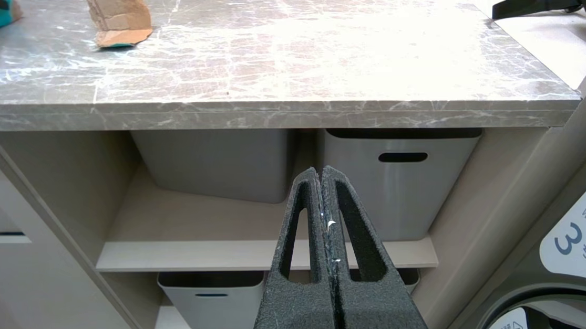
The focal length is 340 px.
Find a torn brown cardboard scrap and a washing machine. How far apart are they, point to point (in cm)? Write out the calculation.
Torn brown cardboard scrap: pixel (121, 16), depth ~ 48.8 cm
Washing machine: pixel (541, 320), depth ~ 43.8 cm
Offset in the image plane ~ 71.1 cm
Depth offset = 48.8 - 43.8 = 5.0 cm
Straight-line distance = sqrt(offset in the image plane**2 + depth offset**2) = sqrt(71.1**2 + 5.0**2) = 71.3 cm
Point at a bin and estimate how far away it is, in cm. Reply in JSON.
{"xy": [401, 163], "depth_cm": 56.0}
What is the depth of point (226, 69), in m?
0.417
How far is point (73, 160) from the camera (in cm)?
62.9
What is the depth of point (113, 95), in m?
0.374
